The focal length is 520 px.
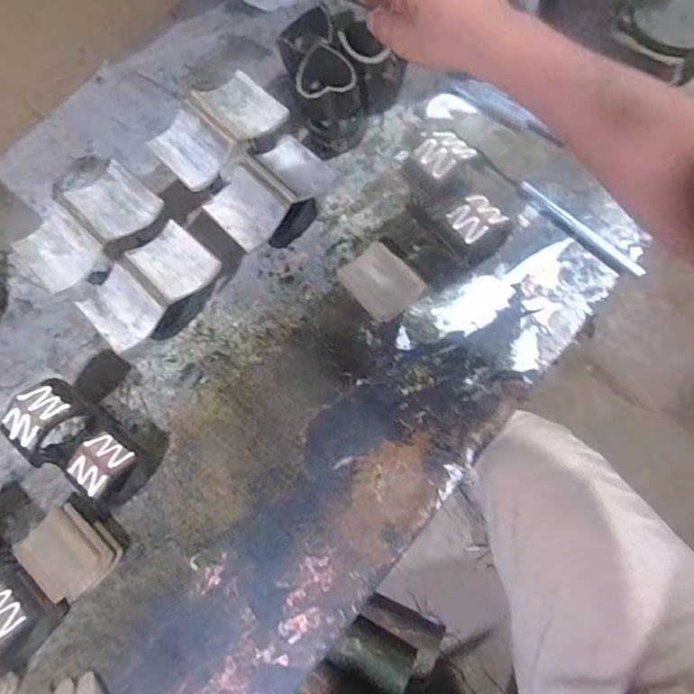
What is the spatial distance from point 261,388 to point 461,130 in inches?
15.90

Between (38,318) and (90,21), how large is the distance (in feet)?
1.40

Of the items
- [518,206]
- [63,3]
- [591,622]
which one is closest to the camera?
[591,622]

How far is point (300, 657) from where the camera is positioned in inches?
18.00

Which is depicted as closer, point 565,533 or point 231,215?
point 565,533

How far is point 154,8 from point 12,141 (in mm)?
280

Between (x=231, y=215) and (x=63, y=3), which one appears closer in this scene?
(x=231, y=215)

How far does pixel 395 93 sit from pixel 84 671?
718mm

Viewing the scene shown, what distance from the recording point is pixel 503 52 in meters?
0.36

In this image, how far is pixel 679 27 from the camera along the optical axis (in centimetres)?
88.7

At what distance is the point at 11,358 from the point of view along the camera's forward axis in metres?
0.61

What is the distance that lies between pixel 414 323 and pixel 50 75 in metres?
0.61

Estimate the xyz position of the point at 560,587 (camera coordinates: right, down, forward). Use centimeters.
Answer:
(20.2, 22.8, 49.4)

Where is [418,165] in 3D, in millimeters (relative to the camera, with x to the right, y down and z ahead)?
(71, -180, 516)

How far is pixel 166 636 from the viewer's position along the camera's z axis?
0.48 meters

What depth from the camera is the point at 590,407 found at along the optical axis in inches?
41.10

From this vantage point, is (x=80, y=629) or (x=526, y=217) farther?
(x=526, y=217)

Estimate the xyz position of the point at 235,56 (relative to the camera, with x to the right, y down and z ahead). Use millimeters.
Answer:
(-156, -408, 730)

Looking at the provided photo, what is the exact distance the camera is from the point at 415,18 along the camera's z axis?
0.39 metres

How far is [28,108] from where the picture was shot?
2.357 ft

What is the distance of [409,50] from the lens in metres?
0.41

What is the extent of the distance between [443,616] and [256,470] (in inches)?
23.49

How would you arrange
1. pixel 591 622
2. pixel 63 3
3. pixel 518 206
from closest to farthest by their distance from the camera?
pixel 591 622 < pixel 518 206 < pixel 63 3
